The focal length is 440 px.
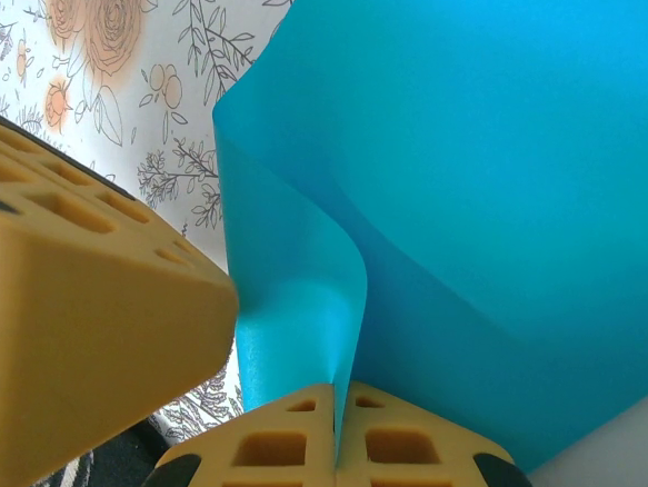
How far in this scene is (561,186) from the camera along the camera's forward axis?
6.4cm

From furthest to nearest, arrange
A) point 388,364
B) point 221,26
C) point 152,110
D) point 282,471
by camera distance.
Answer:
point 152,110
point 221,26
point 388,364
point 282,471

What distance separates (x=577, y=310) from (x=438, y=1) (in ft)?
0.180

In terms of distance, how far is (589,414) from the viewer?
6.4 centimetres

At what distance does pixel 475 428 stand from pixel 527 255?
0.031 metres

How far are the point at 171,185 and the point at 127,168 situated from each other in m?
0.028

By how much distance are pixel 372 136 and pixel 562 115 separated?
0.106 ft

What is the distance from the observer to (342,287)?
8.7cm

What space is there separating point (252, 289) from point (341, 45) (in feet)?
0.180

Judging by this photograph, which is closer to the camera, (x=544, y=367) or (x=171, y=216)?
(x=544, y=367)

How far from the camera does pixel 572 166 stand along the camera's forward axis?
0.207ft

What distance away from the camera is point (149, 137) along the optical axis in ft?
0.460

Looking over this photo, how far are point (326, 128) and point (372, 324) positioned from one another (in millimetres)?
40

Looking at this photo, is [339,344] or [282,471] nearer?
[282,471]

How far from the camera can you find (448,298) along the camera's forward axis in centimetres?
7.5

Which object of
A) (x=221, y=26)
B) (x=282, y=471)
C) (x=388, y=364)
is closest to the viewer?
(x=282, y=471)

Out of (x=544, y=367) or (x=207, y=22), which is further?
(x=207, y=22)

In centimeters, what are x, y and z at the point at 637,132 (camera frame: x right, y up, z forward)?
(4.3, 1.5, 5.8)

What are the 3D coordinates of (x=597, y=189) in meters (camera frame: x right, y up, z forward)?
(0.039, 0.008, 0.061)

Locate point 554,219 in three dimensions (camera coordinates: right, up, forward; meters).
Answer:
(0.035, 0.004, 0.065)

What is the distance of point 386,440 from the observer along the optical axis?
72mm

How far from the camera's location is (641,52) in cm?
5.7

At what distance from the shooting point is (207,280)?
7.0 cm
